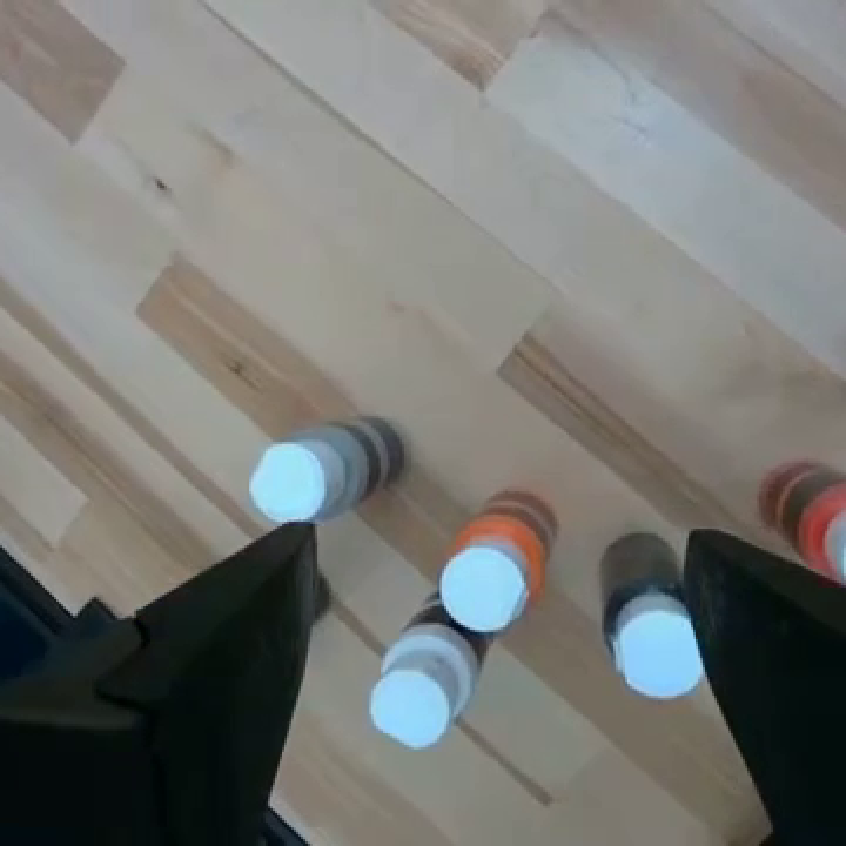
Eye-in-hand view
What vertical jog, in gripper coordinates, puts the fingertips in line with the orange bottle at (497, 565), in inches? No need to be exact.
down 3
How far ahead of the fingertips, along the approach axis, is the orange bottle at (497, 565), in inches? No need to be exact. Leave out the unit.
4
